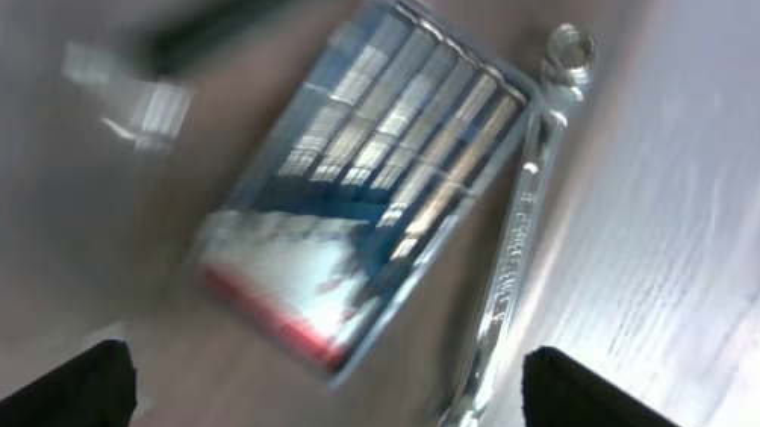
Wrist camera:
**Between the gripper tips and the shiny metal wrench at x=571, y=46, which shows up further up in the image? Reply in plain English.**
In the image, the shiny metal wrench at x=571, y=46 appears further up.

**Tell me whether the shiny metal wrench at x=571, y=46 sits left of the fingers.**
no

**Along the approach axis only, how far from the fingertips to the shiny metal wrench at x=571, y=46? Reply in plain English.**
Along the tool axis, the shiny metal wrench at x=571, y=46 sits beyond the tool tip by 13.2 centimetres.

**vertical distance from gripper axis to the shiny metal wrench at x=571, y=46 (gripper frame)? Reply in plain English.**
Aligning the fingers with the shiny metal wrench at x=571, y=46, as seen in the wrist camera, takes a vertical move of 4.0 centimetres up.

